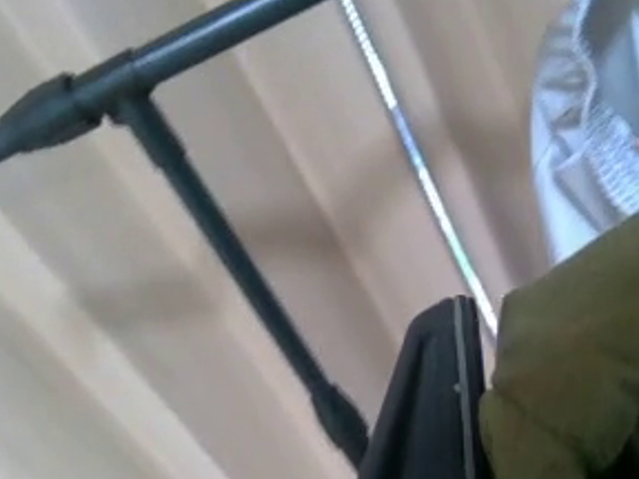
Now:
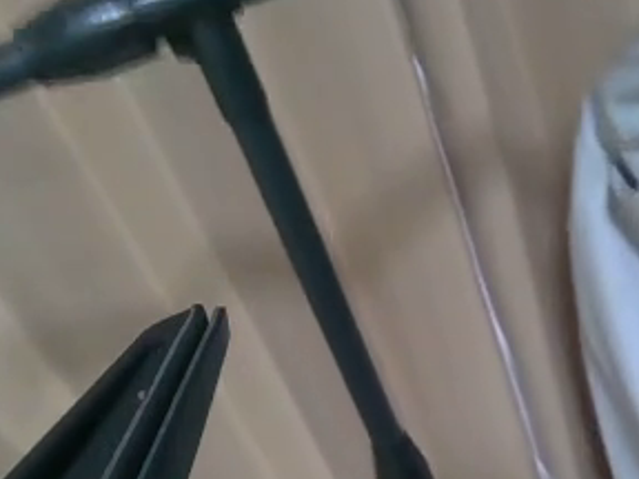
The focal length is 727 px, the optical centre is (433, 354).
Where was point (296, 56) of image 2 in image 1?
[267, 63]
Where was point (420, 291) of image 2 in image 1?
[401, 254]
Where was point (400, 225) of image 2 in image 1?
[375, 198]
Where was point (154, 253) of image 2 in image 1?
[171, 232]
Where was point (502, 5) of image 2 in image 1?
[442, 3]
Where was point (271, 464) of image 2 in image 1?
[290, 401]
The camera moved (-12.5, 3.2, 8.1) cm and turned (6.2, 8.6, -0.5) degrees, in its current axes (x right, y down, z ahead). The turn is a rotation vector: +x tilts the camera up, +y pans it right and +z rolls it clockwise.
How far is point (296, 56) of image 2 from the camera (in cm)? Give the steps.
Match in image 1: (267, 63)
Lens distortion: small
Corrected for the turn = (267, 63) rotated by (-6.2, -8.6, 0.5) degrees = (158, 138)
Shift in x = 158 − 296 = -138 px
Pixels from centre = 158 − 433 = -275 px
Depth = (focal length × move right − pixels from centre × move ahead) ÷ shift = (727 × (-12.5) − (-275) × 8.1) ÷ (-138) = (-9087.5 − (-2227.5)) ÷ (-138) = -6860 ÷ (-138) = 49.7 cm
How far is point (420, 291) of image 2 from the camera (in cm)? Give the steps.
Match in image 1: (401, 254)
Lens distortion: small
Corrected for the turn = (401, 254) rotated by (-6.2, -8.6, 0.5) degrees = (291, 332)
Shift in x = 291 − 420 = -129 px
Pixels from centre = 291 − 433 = -142 px
Depth = (focal length × move right − pixels from centre × move ahead) ÷ shift = (727 × (-12.5) − (-142) × 8.1) ÷ (-129) = (-9087.5 − (-1150.2)) ÷ (-129) = -7937.3 ÷ (-129) = 61.5 cm
